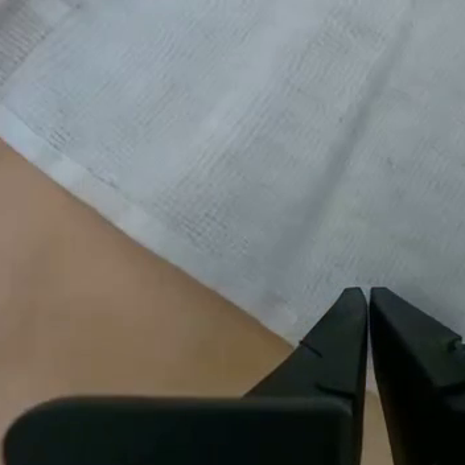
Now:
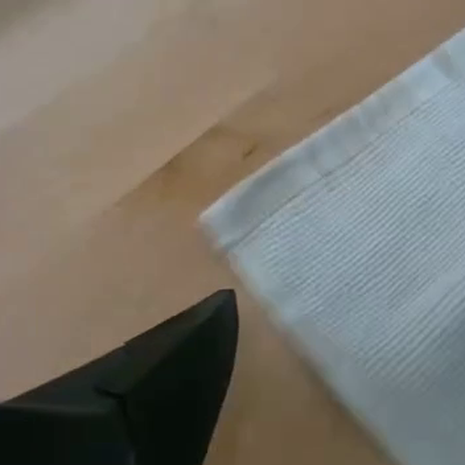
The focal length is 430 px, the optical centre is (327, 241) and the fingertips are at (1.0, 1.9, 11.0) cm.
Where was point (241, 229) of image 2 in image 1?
out of view
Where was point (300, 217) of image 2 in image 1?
[56, 61]
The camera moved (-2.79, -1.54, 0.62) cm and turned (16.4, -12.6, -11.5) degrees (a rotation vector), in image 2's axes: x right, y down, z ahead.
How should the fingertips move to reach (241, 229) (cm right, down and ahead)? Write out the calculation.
In image 1: out of view, so can't triangulate
Depth by eye ~ 12.2 cm
Right of the camera = (x - centre x) * depth / focal length = (241 - 327) * 12.2 / 430 = -2.4 cm
Down from the camera = (y - centre y) * depth / focal length = (229 - 241) * 12.2 / 430 = -0.3 cm
From the fingertips = (right, down, depth) - fingertips = (-2.4, -0.3, 12.2) - (1.0, 1.9, 11.0) = (-3.4, -2.2, 1.2) cm
Between the fingers? no
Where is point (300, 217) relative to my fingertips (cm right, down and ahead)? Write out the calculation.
In image 1: (56, 61)
Lens distortion: small
With the camera's turn undone = (56, 61) rotated by (-16.4, 12.6, 11.5) degrees = (211, 170)
Parallax in x = 211 - 300 = -89 px
Pixels from centre = 211 - 327 = -116 px
Depth = (focal length * move right - pixels from centre * move ahead) / parallax = (430 * (-2.79) - (-116) * 0.62) / (-89) = (-1199.7 - (-71.92)) / (-89) = -1127.78 / (-89) = 12.7 cm
Right of the camera = (x - centre x) * depth / focal length = (300 - 327) * 12.7 / 430 = -0.8 cm
Down from the camera = (y - centre y) * depth / focal length = (217 - 241) * 12.7 / 430 = -0.7 cm
From the fingertips = (right, down, depth) - fingertips = (-0.8, -0.7, 12.7) - (1.0, 1.9, 11.0) = (-1.8, -2.6, 1.7) cm
Between the fingers? no
